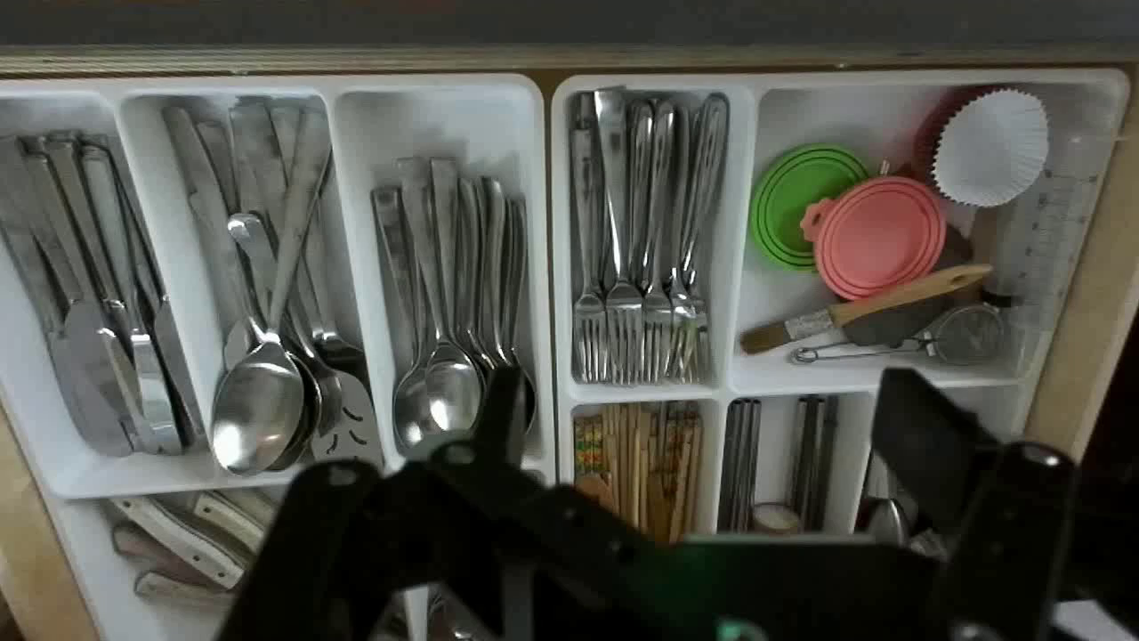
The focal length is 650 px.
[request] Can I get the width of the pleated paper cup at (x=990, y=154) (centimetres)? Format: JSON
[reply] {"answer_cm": 7.1}
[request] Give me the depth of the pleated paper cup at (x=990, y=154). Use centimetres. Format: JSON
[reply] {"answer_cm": 41.6}
